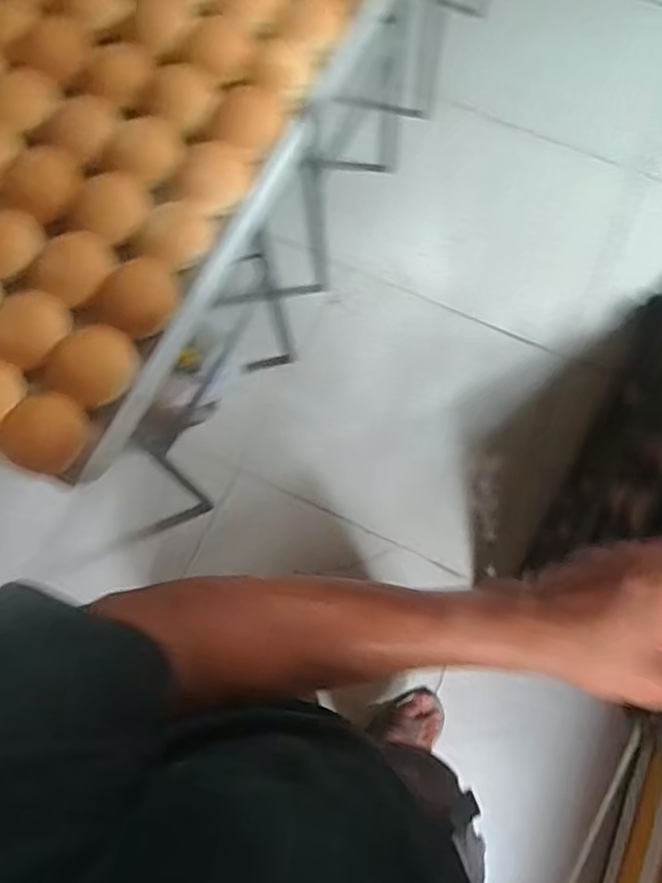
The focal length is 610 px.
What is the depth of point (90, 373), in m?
0.680
